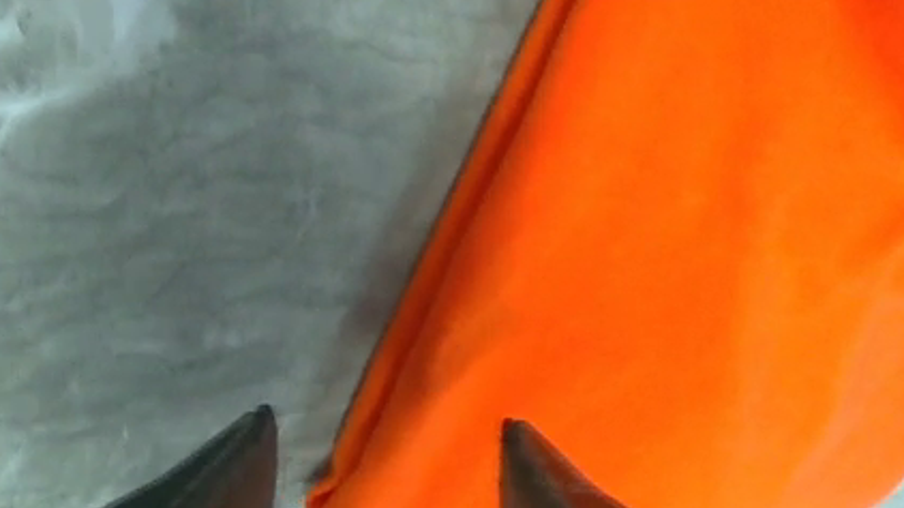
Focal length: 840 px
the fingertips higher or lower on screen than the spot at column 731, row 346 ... Lower.
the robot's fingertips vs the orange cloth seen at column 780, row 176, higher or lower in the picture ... Lower.
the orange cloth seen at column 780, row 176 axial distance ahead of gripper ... 5.8 cm.
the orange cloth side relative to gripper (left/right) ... Right.
